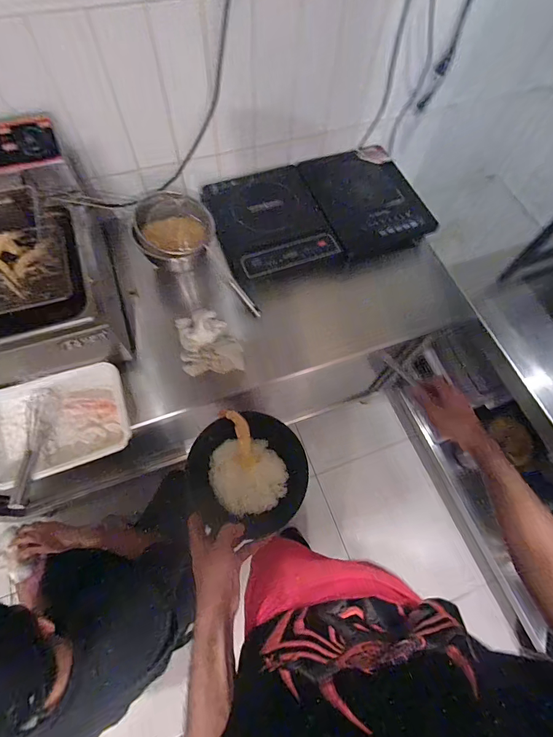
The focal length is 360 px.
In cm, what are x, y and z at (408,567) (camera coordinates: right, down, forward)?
(53.3, 80.6, 145.0)

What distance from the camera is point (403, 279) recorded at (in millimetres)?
1211

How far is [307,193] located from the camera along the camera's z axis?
106.1 cm

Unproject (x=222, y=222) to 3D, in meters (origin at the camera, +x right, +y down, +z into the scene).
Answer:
(-0.162, -0.435, 1.069)

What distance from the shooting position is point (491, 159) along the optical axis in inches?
65.49

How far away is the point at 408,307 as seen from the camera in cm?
126.0

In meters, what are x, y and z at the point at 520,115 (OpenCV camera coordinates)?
(0.983, -1.022, 1.447)

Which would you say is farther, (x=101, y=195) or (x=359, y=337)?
(x=359, y=337)

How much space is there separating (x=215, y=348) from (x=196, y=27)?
63.8cm

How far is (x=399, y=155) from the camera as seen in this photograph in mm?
1213

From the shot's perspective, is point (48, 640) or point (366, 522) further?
point (366, 522)

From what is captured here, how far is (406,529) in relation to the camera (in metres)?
1.494

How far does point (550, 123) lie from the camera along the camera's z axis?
1.328 meters

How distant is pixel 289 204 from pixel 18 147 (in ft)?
2.141

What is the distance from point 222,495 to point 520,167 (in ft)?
6.014

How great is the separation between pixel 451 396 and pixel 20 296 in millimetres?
1338

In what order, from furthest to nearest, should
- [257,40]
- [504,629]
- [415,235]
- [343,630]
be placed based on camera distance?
[504,629]
[415,235]
[257,40]
[343,630]

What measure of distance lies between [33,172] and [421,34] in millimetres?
954

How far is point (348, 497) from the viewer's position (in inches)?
61.07

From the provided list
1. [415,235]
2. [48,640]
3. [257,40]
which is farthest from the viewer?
[415,235]

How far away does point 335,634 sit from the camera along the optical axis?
1.271 feet

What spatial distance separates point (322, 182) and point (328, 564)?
39.48 inches

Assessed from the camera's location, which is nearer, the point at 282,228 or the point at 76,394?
the point at 76,394
